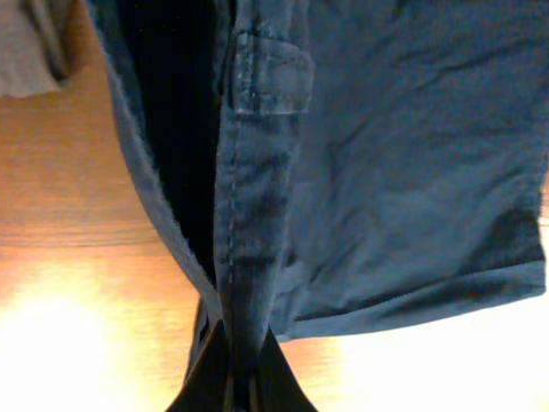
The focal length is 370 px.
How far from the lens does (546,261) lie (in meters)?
0.374

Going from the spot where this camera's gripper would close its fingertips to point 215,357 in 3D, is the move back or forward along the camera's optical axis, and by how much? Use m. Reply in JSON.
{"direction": "back", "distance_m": 0.024}

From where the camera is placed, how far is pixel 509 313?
1.324 ft

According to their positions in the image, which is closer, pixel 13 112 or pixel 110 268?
pixel 13 112

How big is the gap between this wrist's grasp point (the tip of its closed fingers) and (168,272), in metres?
0.259

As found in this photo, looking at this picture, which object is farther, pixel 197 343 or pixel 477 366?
pixel 477 366

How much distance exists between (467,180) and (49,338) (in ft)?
1.367

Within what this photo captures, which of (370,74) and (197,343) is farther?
(197,343)

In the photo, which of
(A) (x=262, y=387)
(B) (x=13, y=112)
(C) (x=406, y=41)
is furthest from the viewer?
(C) (x=406, y=41)

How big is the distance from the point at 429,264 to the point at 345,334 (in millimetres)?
104

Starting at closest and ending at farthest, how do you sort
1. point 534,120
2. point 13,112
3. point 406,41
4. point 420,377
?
point 13,112
point 406,41
point 534,120
point 420,377

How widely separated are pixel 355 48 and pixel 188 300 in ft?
0.876

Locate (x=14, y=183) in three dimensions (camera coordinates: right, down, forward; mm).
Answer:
(-221, -19, 296)

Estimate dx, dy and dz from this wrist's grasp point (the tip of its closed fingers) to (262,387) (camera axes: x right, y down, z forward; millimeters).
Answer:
(6, -4, -34)

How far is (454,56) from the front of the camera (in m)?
0.326

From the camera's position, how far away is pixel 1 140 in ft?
0.940

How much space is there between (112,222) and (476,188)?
1.088ft

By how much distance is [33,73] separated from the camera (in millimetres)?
258

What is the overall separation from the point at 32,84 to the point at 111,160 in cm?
8.0

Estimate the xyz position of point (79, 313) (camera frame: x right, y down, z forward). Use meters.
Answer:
(-0.183, 0.100, 0.333)

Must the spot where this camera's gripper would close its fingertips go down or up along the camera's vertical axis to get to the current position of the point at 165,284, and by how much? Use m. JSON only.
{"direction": "down", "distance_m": 0.039}

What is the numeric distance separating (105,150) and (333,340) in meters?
0.283

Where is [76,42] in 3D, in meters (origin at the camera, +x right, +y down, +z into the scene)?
(-0.156, -0.128, 0.279)

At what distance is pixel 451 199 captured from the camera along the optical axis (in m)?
0.353

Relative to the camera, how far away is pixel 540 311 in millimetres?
409

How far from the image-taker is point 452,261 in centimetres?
36.5

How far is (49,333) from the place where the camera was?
0.333 metres
